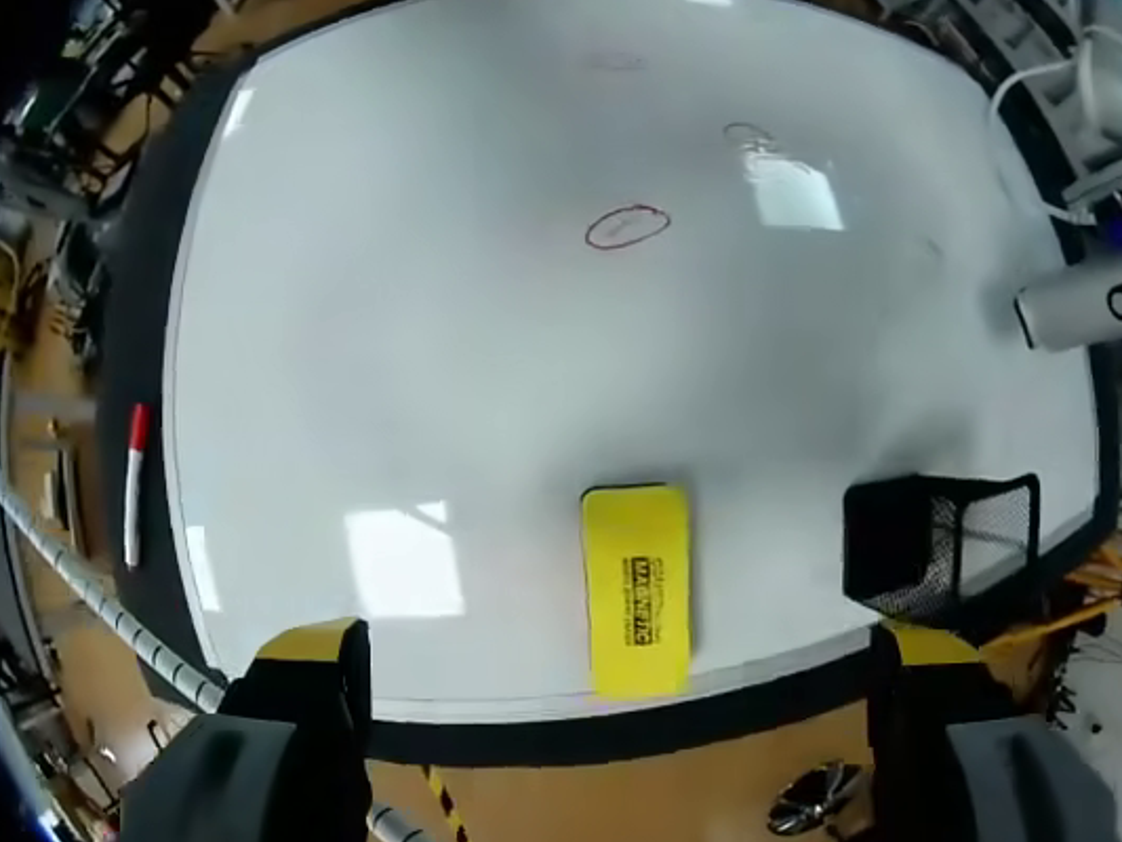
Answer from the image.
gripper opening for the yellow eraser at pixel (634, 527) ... 0.048 m
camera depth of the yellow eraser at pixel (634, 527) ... 0.201 m
